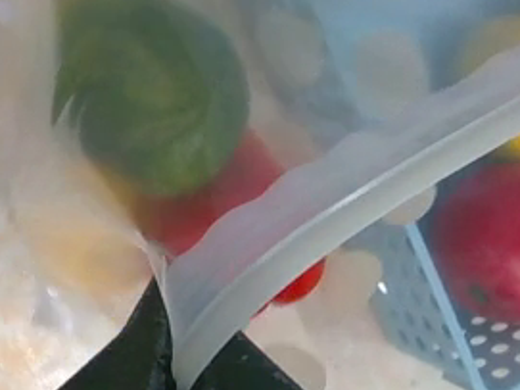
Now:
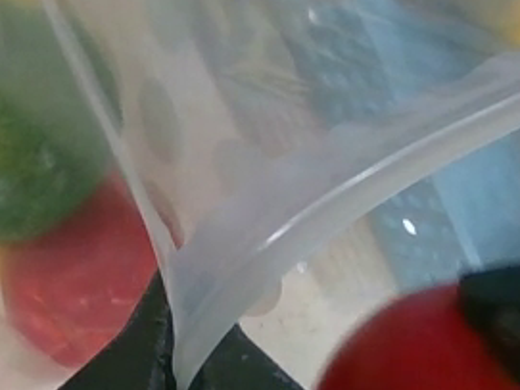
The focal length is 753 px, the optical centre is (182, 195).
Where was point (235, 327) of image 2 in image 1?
on the gripper
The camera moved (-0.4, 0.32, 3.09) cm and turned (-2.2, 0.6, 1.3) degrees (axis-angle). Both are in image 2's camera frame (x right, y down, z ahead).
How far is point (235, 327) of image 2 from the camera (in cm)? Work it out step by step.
Same point in image 1: it moves with the camera, so can't triangulate
Estimated depth ≈ 11.7 cm
